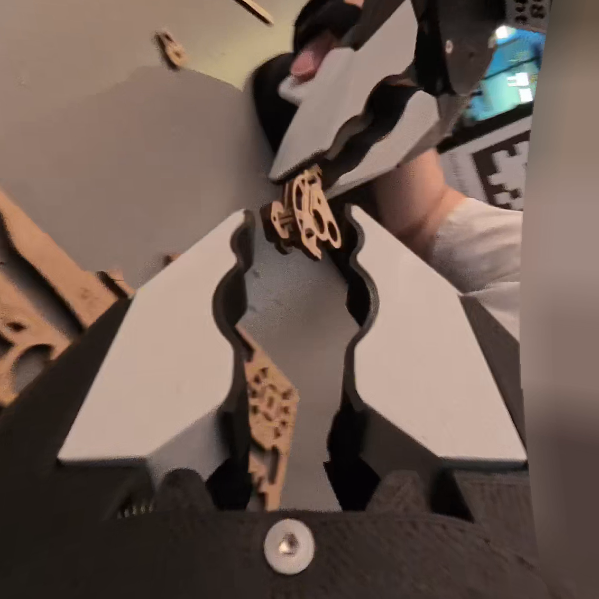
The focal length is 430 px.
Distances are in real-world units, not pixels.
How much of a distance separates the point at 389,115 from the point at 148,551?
0.207 meters

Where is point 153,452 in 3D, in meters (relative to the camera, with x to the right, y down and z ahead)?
(-0.022, 0.022, 0.067)

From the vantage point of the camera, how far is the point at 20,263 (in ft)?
0.375

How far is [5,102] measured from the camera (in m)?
0.118

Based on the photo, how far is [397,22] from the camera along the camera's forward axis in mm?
177

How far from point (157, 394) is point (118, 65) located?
147mm

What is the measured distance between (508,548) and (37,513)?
0.062 m

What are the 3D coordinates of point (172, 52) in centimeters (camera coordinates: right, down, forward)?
(-6.0, -11.9, 18.9)

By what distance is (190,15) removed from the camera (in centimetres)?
21.5

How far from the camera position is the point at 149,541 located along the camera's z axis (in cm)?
5.5

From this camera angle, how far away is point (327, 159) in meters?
0.200

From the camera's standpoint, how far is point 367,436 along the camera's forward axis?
0.074 metres

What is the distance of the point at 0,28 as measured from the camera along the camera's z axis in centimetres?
12.0

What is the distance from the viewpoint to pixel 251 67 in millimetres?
269

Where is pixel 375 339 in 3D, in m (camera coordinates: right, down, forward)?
(0.015, 0.007, 0.085)
